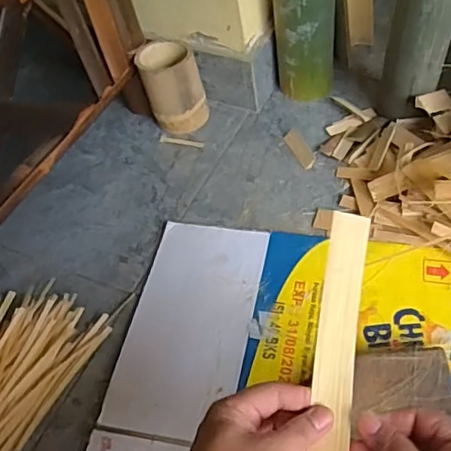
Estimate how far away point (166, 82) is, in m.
0.81
